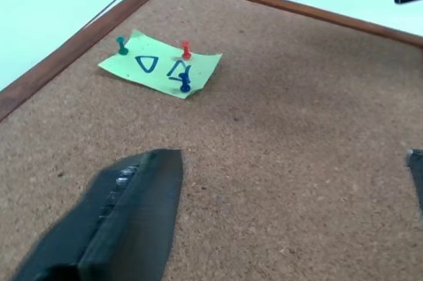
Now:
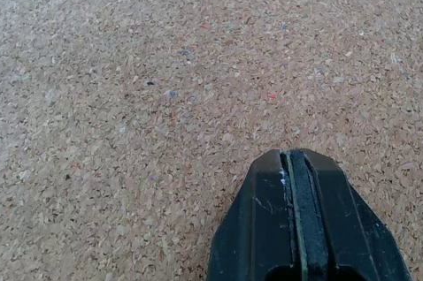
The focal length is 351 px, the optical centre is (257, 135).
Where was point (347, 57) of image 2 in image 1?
[326, 184]
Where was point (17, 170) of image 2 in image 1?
hidden
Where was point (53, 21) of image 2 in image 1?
[137, 136]
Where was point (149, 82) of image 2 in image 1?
[202, 187]
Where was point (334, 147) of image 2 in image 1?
[317, 241]
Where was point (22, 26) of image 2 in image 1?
[116, 137]
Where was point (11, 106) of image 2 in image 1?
hidden
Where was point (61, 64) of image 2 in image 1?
hidden
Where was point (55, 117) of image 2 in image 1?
hidden
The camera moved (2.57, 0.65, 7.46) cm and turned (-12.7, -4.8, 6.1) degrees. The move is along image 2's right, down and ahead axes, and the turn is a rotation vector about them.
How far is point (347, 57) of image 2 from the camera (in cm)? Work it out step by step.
Match in image 1: (326, 184)
Lens distortion: small
Corrected for the turn = (326, 184) rotated by (12.7, 4.8, -6.1) degrees = (358, 97)
Disparity in y = 97 − 57 = 40 px
Pixels from centre = 97 − 135 = -38 px
Depth = (focal length × move down − pixels from centre × move ahead) / disparity = (351 × 0.65 − (-38) × 7.46) / 40 = (228.15 − (-283.48)) / 40 = 511.63 / 40 = 12.8 cm
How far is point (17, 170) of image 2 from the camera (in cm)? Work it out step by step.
Match in image 1: hidden, so can't triangulate
Depth by eye ≈ 10.7 cm
